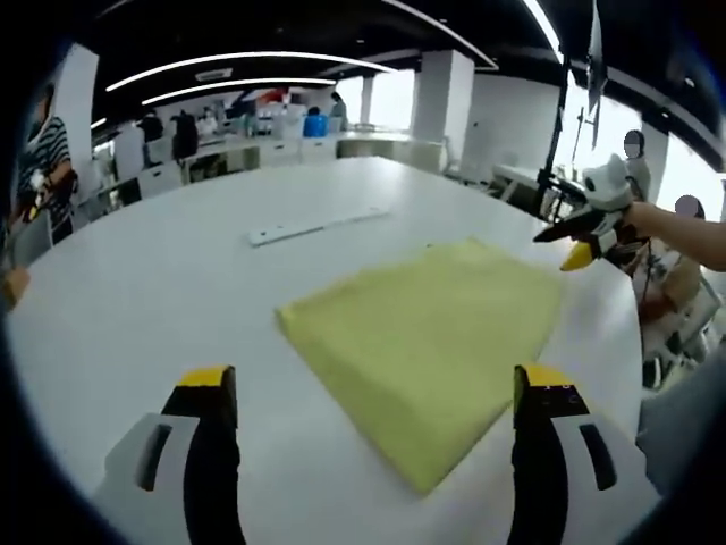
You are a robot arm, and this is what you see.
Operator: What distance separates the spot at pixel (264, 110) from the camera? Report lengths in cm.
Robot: 438.0
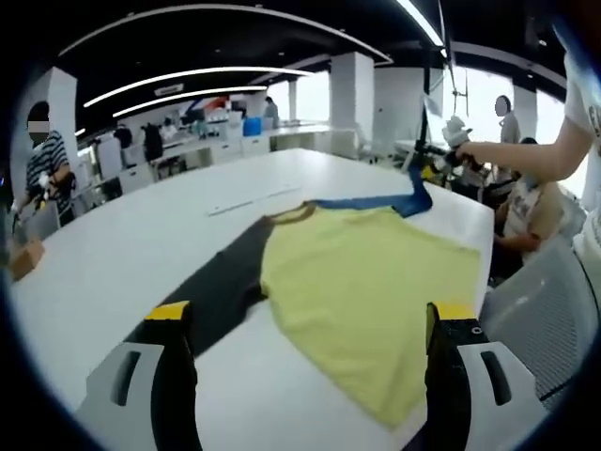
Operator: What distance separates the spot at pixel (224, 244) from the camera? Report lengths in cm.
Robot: 36.6
